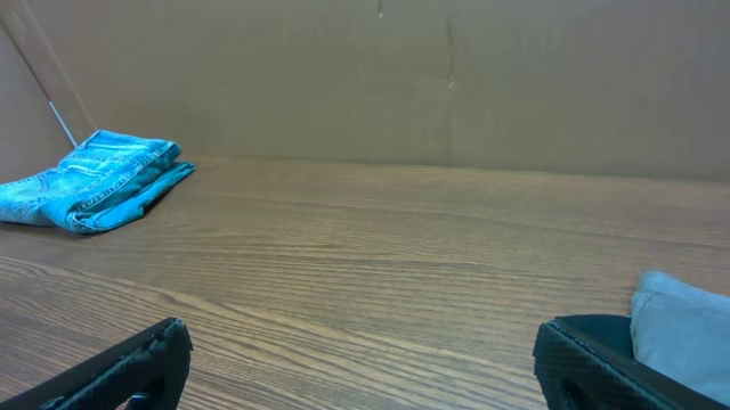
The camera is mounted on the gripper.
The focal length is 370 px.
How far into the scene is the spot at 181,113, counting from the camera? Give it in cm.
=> It's roughly 75.9 cm from the lens.
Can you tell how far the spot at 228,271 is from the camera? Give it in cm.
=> Around 42.2 cm.
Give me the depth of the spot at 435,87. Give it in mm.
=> Depth: 576 mm.
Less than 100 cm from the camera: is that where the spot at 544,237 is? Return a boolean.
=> true
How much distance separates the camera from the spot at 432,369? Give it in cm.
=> Its depth is about 28.8 cm.
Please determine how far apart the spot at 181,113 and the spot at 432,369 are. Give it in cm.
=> Close to 70.9 cm.
